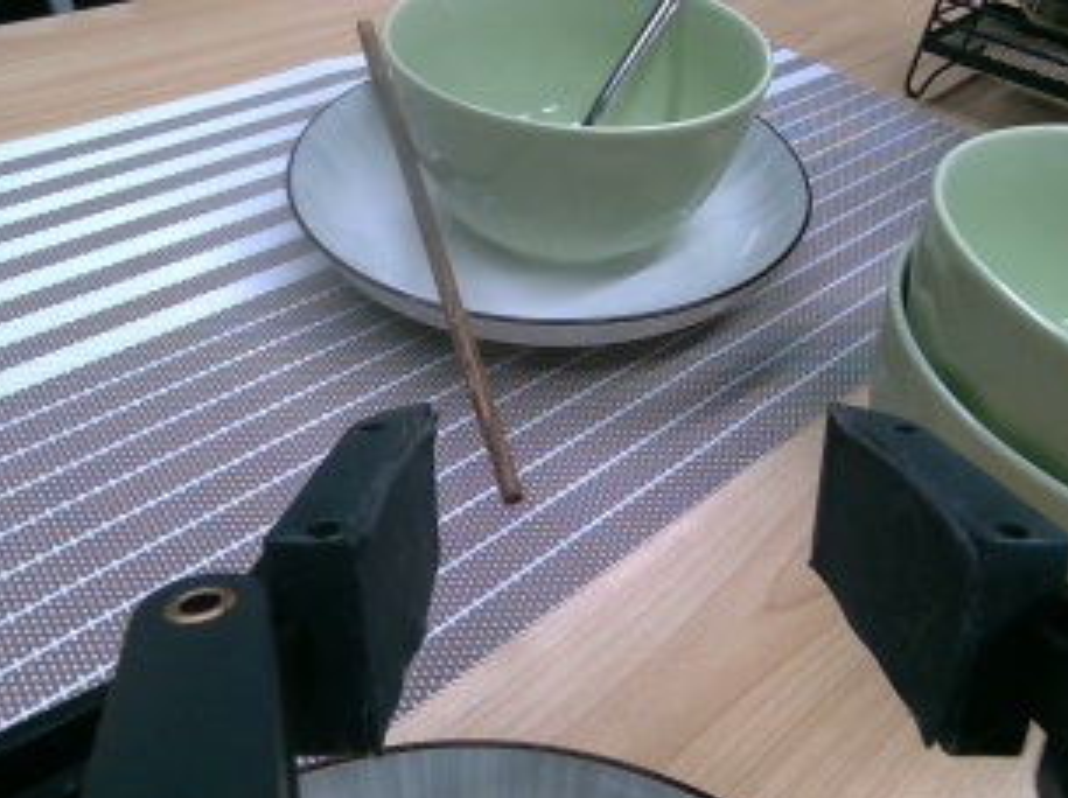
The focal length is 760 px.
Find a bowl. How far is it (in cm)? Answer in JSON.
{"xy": [576, 194], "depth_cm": 24.7}
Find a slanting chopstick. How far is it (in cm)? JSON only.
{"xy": [474, 383], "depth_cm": 24.6}
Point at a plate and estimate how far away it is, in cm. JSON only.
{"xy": [442, 789], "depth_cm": 13.9}
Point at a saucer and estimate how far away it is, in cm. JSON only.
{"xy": [632, 285], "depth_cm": 28.3}
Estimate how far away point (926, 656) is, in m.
0.077
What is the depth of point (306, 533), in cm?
7.2
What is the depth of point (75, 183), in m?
0.303
